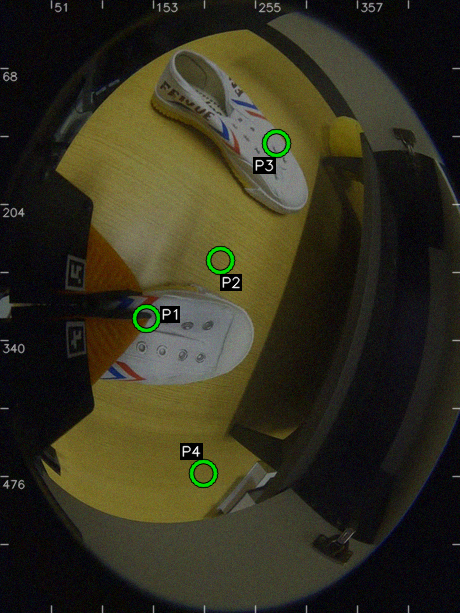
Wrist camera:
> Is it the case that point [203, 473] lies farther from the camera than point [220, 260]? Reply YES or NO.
YES
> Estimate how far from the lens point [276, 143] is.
6.3 inches
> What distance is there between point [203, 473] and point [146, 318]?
11.1 inches
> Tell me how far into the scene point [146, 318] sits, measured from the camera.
5.0 inches
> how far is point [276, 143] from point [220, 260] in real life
5.9 inches
